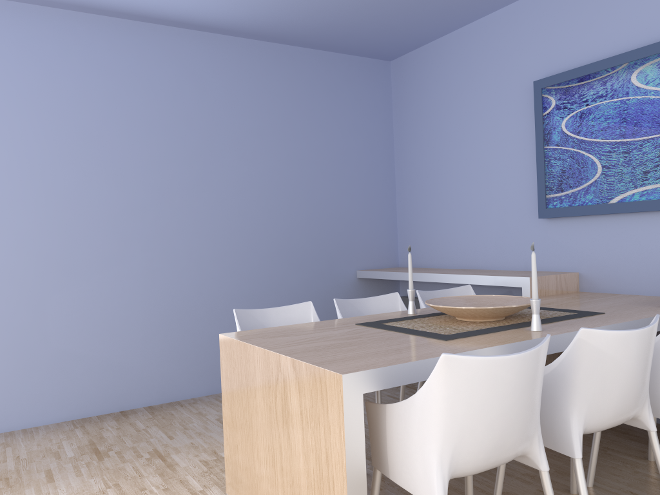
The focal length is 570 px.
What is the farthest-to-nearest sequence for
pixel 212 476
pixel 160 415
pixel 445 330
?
pixel 160 415 > pixel 212 476 > pixel 445 330

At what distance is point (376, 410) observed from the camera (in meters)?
1.78

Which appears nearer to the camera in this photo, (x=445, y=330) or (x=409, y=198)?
(x=445, y=330)

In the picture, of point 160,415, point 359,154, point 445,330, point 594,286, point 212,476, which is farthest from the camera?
point 359,154

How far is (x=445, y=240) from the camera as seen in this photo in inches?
182

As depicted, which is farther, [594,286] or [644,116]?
[594,286]

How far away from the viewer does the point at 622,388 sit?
190cm

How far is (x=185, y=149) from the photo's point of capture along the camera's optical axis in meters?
4.16

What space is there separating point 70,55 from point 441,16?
258cm

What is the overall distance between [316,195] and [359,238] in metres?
0.56

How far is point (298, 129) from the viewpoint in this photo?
15.2ft

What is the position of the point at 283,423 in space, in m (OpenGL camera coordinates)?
(-0.16, -0.61, -1.98)

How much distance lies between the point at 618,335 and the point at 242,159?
10.4 ft

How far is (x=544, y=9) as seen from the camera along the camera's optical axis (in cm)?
374

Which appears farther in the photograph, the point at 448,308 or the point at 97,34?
the point at 97,34

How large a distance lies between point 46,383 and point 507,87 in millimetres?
3686

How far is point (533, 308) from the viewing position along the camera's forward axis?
7.31ft

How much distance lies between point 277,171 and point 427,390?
3213 mm

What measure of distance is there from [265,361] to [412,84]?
3.47 metres

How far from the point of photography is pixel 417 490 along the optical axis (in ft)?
5.30

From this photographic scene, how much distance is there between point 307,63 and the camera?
4700mm

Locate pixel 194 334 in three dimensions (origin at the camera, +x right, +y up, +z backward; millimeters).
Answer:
(-988, -639, -4182)

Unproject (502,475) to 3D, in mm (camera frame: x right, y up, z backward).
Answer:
(645, -853, -2139)
